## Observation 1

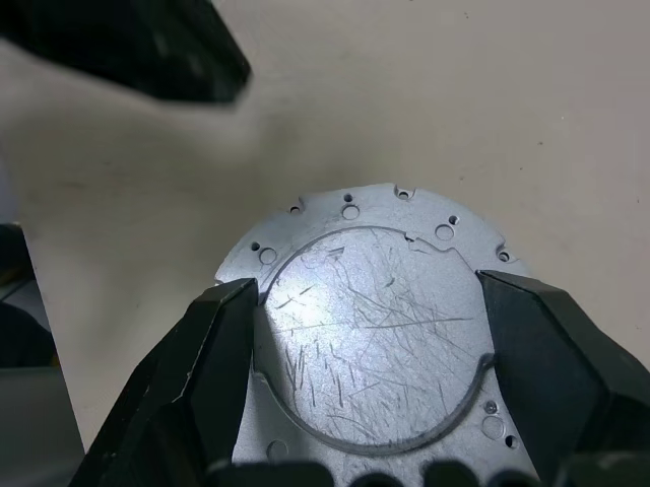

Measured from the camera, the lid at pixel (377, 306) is 3.9 inches away.
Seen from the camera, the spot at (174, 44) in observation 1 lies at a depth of 3.1 inches.
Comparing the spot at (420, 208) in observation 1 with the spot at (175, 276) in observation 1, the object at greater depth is the spot at (175, 276) in observation 1.
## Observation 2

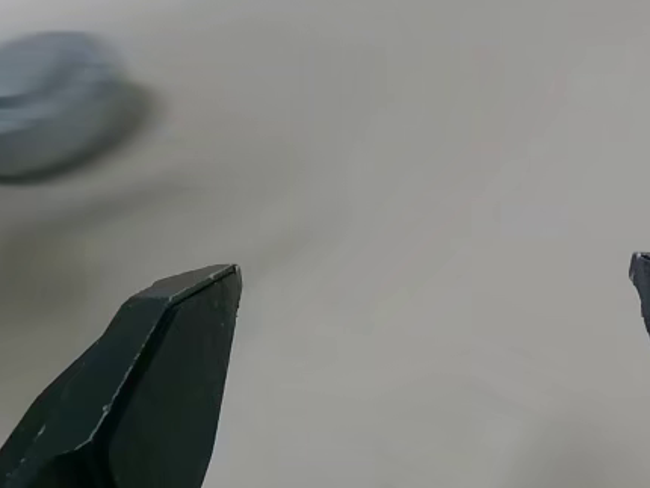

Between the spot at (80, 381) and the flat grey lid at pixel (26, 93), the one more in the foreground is the spot at (80, 381).
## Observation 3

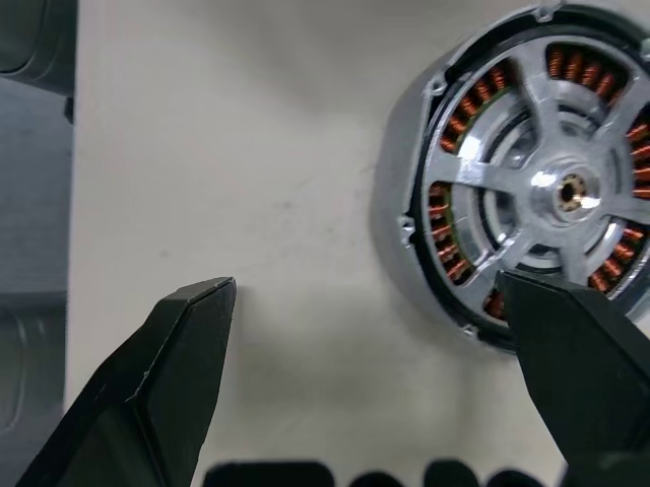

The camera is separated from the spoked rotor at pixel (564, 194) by 4.1 inches.
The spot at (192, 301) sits 3.1 inches from the camera.
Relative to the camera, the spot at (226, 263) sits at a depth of 4.4 inches.
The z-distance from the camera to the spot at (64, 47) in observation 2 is 12.4 inches.
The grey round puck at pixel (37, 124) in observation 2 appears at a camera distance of 11.0 inches.
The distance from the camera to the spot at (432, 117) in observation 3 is 4.1 inches.
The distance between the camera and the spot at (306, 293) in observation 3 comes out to 4.7 inches.
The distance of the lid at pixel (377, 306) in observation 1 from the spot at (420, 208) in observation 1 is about 1.2 inches.
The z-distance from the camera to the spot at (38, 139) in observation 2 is 11.2 inches.
